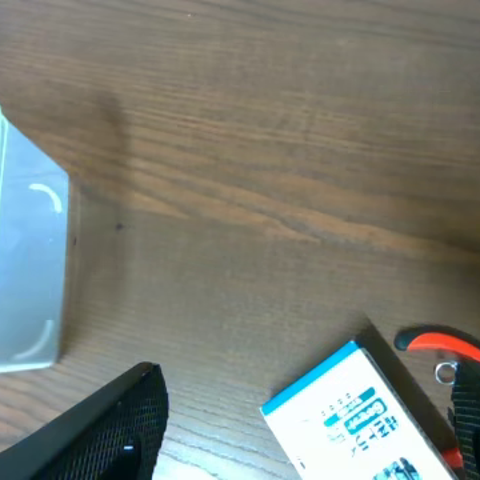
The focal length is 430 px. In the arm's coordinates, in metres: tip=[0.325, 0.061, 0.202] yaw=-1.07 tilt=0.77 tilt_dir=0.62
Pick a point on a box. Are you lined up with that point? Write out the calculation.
Box: at (346, 428)
Going straight down, the gripper lands at: (335, 393)
Error right in the image ≈ 0.006 m
Error up in the image ≈ -0.019 m
Image right, in the arm's axes = (cos(yaw), sin(yaw)) = (cos(-1.07), sin(-1.07)) = (0.480, -0.877)
Image up, in the arm's axes = (-sin(yaw), cos(yaw)) = (0.877, 0.480)
Move = error right × image right + error up × image up = 0.006 × (0.480, -0.877) + (-0.019) × (0.877, 0.480) = (-0.014, -0.014) m
Goal = tip + move = (0.325, 0.061) + (-0.014, -0.014) = (0.311, 0.047) m
Distance to move = √((-0.014)² + (-0.014)²) = 0.01980 m
Lined up (within 0.02 m)? 0.01980 < 0.02, so yes
